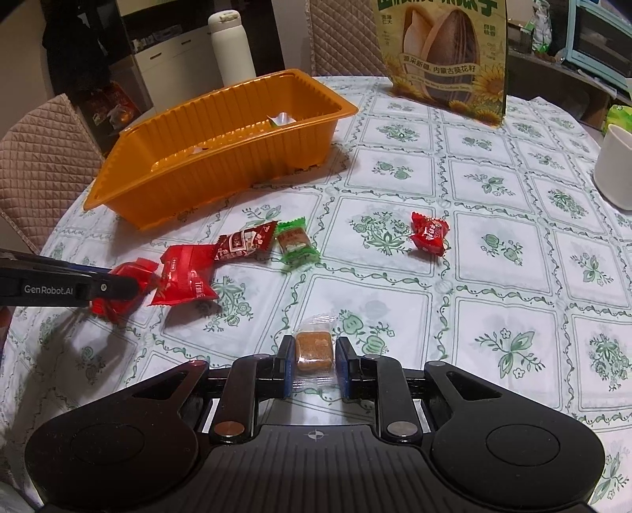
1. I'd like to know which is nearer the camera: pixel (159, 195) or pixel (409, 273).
Pixel (409, 273) sits closer.
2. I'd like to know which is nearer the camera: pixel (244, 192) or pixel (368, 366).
Pixel (368, 366) sits closer.
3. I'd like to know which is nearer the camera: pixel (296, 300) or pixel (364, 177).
Pixel (296, 300) sits closer.
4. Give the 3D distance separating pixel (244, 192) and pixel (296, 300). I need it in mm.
Just about 139 millimetres.
